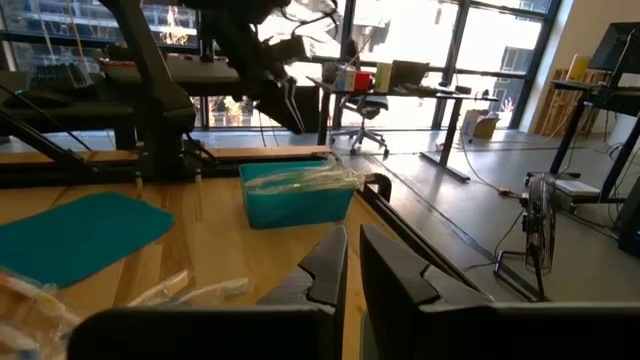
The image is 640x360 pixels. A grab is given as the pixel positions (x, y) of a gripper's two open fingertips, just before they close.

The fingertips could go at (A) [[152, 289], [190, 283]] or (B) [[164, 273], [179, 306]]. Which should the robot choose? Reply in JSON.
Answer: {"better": "B", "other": "slips"}

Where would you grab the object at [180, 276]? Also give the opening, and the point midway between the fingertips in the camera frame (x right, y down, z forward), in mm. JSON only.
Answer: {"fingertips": [[167, 309], [169, 273]], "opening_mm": 60, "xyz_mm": [-185, 129, 378]}

